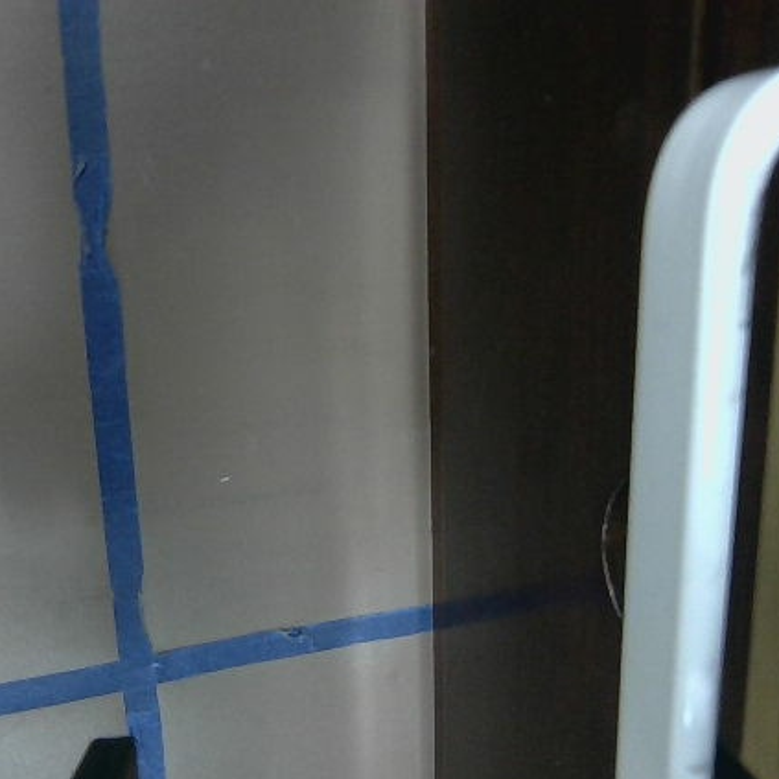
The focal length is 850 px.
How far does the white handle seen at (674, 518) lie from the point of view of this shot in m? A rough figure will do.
0.13

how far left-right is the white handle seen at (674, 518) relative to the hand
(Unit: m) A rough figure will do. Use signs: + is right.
0.04

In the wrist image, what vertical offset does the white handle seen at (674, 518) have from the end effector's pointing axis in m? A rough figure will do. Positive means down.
-0.05

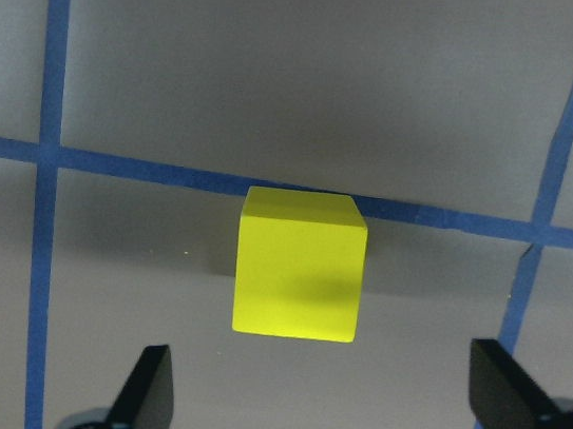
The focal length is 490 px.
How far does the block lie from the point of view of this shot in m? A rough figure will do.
0.18

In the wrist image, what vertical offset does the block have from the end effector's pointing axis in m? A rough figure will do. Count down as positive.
-0.02

